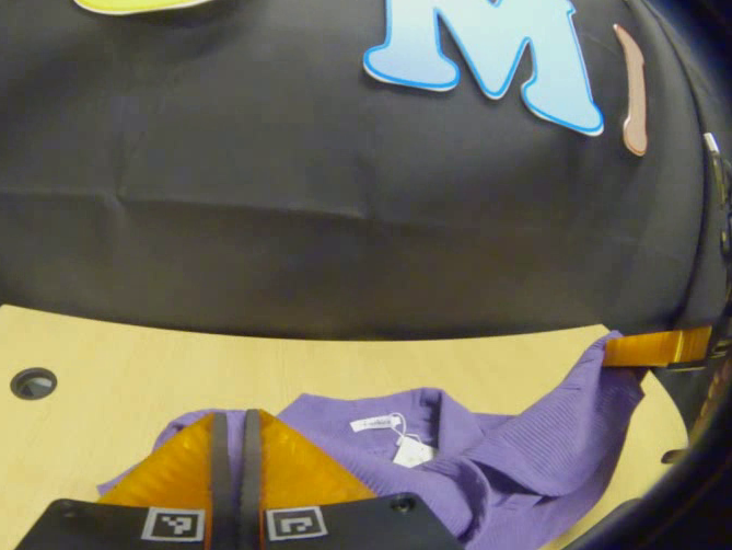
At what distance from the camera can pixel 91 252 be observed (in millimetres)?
358

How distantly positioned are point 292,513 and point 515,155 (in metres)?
0.496

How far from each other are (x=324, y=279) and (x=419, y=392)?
0.203 metres

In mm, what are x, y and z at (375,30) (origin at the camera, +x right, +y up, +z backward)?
(46, 319, -324)

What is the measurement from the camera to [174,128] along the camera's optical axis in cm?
32.8

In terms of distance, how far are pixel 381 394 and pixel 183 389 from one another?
0.229 meters

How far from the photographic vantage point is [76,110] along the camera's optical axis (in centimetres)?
27.8

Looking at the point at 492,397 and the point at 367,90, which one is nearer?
the point at 367,90

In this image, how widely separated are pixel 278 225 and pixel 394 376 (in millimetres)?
262

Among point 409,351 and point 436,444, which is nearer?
point 436,444

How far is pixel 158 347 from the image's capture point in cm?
36.8

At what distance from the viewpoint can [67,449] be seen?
195mm

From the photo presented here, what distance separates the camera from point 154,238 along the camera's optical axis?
37.1 cm

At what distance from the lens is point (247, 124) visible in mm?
350

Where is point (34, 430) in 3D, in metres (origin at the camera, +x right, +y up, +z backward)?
(-0.292, -0.188, -0.191)

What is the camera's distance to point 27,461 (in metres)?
0.158

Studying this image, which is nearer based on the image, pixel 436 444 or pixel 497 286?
pixel 436 444
